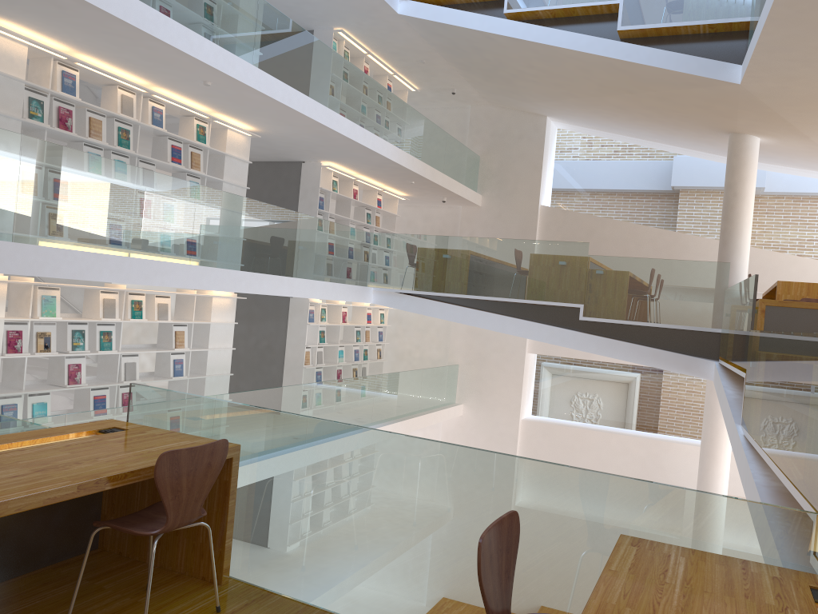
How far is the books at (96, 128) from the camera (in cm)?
687.3
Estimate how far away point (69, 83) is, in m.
6.535
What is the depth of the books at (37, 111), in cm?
627.7
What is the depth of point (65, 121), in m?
6.537
